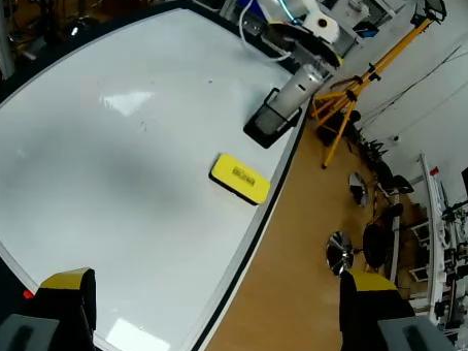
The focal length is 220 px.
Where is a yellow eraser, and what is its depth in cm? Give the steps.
Pixel: (238, 179)
Edge pixels: (214, 163), (267, 195)
Size in the image = √((267 − 214)² + (195 − 163)²) = 62 px
Physical size ≈ 11.3 cm
Distance = focal length × physical size ÷ size in the image = 220 × 11.3 ÷ 62 = 40.1 cm
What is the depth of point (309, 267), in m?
1.32
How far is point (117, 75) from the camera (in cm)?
40.5
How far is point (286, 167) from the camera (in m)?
0.48
